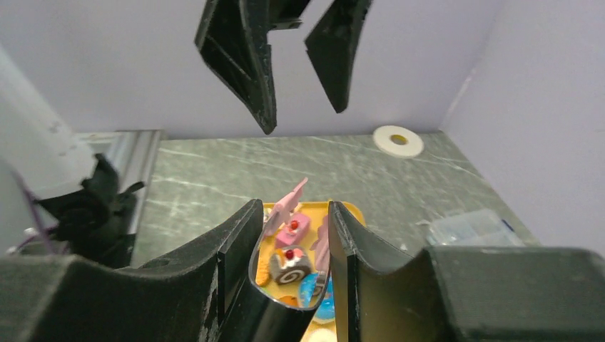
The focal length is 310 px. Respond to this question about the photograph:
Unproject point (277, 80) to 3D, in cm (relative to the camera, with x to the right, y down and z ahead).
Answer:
(-6.5, -18.8, 65.5)

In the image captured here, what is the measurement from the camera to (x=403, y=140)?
0.762 meters

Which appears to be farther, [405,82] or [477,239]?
[405,82]

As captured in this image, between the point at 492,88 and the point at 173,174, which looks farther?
the point at 492,88

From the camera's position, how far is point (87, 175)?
14.28 inches

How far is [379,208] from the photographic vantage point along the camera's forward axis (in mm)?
592

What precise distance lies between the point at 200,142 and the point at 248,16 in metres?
0.534

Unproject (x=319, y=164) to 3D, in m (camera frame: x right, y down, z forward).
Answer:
(0.024, -0.010, 0.668)

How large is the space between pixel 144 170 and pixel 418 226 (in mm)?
530

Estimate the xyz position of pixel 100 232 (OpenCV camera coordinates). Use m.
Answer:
(-0.278, 0.085, 0.411)

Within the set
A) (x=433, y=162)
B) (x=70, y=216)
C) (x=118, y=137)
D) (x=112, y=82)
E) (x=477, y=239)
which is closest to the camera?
(x=70, y=216)

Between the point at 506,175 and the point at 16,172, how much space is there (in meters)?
0.797

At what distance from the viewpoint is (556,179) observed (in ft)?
1.792

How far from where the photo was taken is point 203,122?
2.271 feet

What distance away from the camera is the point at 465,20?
65.5cm

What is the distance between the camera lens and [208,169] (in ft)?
2.024

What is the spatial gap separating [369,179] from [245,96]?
457 mm

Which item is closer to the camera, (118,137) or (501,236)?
(501,236)

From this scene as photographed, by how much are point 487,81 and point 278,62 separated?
1.552 ft

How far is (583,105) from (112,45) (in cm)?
81.4

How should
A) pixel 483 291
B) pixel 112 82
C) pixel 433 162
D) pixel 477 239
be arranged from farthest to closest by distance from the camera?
pixel 433 162 > pixel 112 82 > pixel 477 239 > pixel 483 291

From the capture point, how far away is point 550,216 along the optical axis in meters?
0.558

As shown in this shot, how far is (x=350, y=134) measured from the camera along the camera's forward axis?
795 mm
